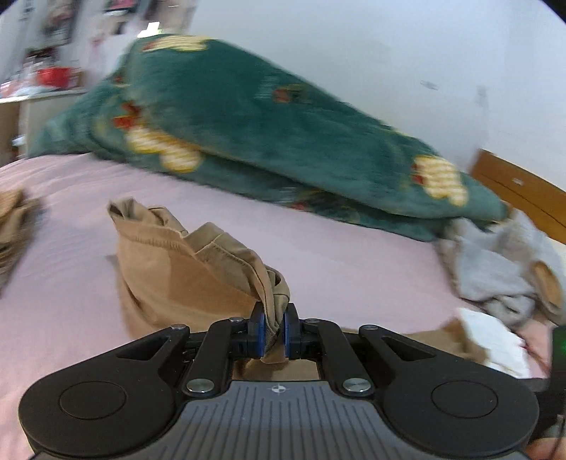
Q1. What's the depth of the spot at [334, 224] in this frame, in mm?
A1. About 681mm.

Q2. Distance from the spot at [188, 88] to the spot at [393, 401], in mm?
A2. About 672mm.

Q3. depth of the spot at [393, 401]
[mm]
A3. About 52mm.

